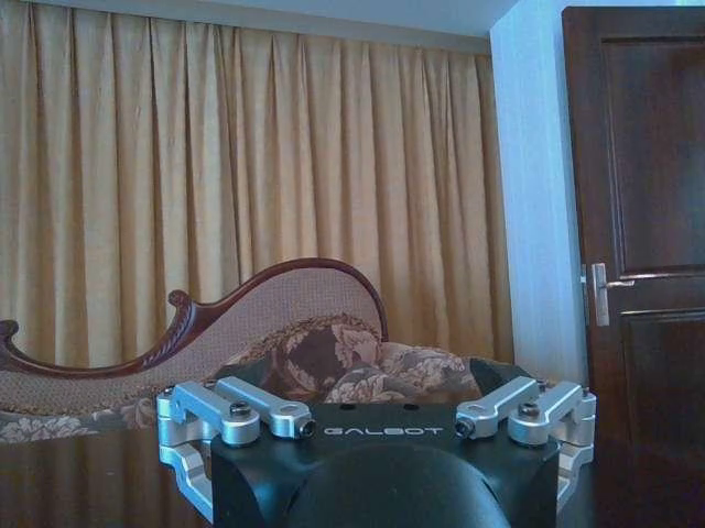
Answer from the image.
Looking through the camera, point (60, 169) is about 6.5 ft away.
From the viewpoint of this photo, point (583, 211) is 5.4 ft away.
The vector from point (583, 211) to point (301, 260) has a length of 3.6 ft.
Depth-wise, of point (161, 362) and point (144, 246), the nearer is point (161, 362).
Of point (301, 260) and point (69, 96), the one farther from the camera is point (69, 96).
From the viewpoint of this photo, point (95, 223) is 6.6 ft away.
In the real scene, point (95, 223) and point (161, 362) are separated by 2.9 ft, point to point.
